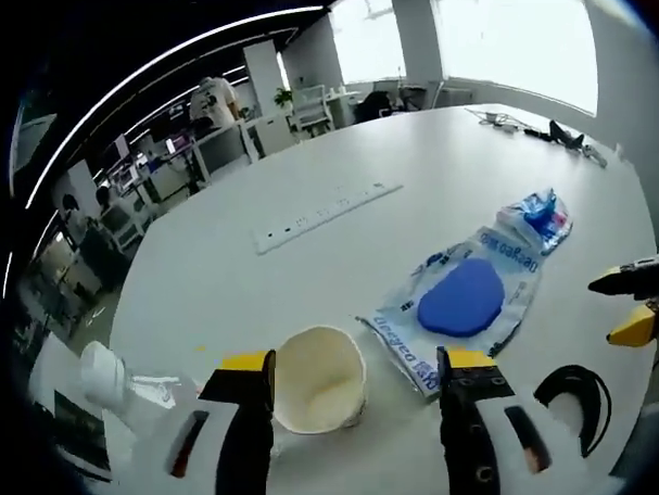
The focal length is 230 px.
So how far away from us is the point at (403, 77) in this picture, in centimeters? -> 234.4 cm
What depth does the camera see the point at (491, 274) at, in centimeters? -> 20.9 cm
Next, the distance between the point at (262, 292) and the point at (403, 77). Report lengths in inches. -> 129.0 in
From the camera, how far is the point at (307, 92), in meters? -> 2.557 m
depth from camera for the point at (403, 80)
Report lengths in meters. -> 2.347 m
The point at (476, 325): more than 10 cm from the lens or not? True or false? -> True
